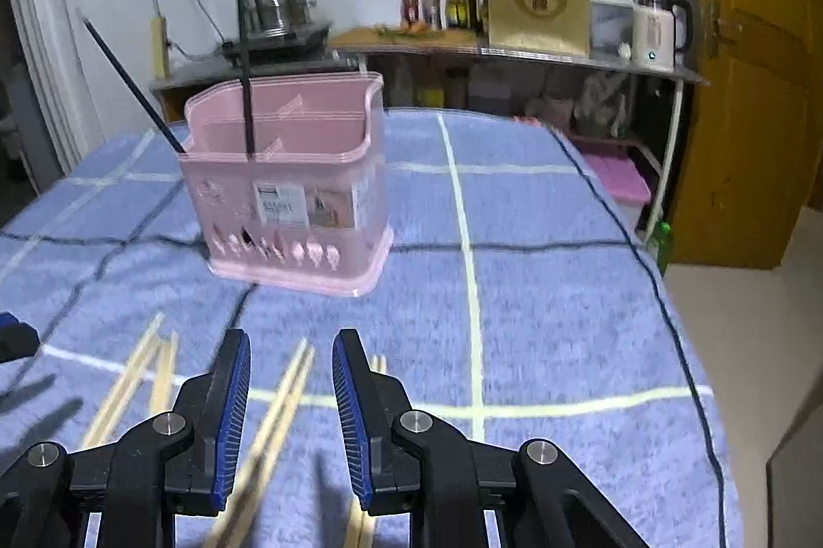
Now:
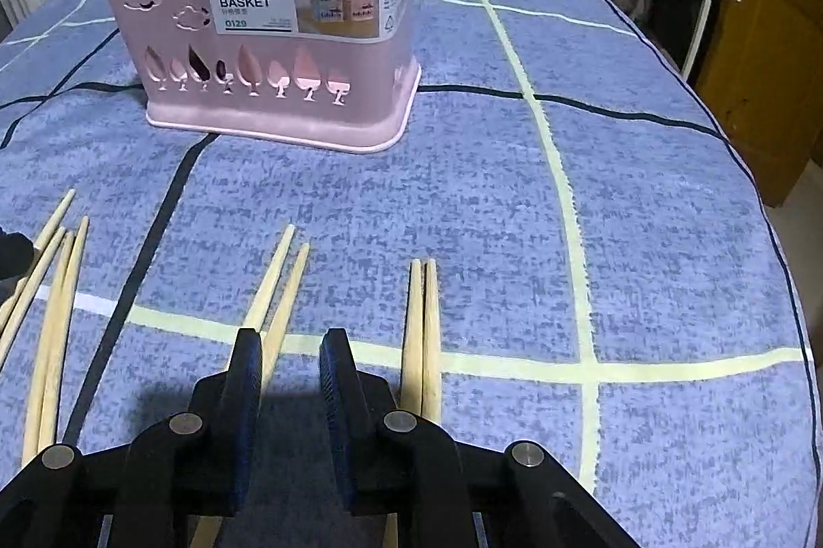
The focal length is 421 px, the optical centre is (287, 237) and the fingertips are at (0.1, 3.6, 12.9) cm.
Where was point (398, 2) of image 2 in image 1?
[369, 202]
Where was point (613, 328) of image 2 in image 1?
[497, 387]
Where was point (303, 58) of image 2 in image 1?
[312, 241]
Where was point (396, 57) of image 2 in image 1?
[370, 234]
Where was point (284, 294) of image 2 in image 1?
[300, 375]
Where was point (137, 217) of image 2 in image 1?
[212, 334]
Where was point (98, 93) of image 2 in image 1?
[171, 245]
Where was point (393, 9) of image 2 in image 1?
[364, 210]
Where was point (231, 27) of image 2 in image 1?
[269, 220]
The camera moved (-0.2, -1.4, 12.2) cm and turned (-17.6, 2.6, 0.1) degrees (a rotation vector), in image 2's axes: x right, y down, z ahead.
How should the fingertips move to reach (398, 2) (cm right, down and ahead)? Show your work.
In image 1: (369, 202)
Lens distortion: too large to triangulate
Depth ≈ 14.5 cm
Right of the camera ≈ 4.5 cm
Down from the camera ≈ -9.4 cm
Offset = (right, down, depth) - fingertips = (4.5, -9.4, 14.5) - (0.1, 3.6, 12.9) = (4.4, -13.0, 1.6) cm
Is that point where the fingertips would close? no
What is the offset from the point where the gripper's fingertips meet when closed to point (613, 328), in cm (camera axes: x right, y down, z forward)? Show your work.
In image 1: (497, 387)
Lens distortion: too large to triangulate
Depth ≈ 11.3 cm
Right of the camera ≈ 11.6 cm
Down from the camera ≈ 3.2 cm
Offset = (right, down, depth) - fingertips = (11.6, 3.2, 11.3) - (0.1, 3.6, 12.9) = (11.5, -0.4, -1.6) cm
Is that point where the fingertips would close? no
